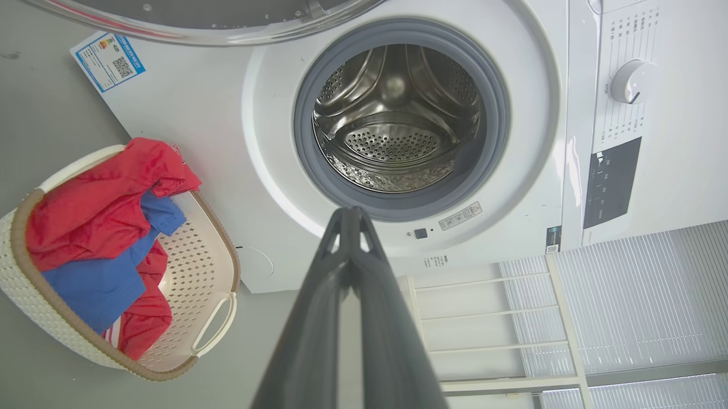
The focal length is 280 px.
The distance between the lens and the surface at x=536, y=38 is 34.7cm.
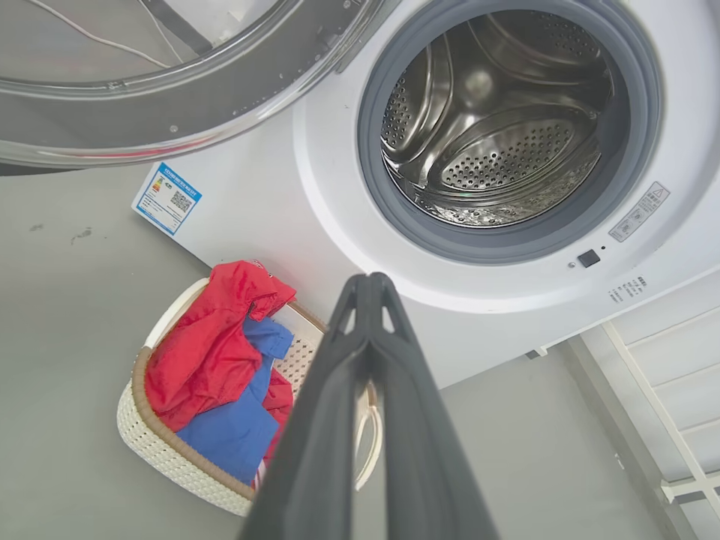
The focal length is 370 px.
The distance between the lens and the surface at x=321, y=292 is 60.5cm.
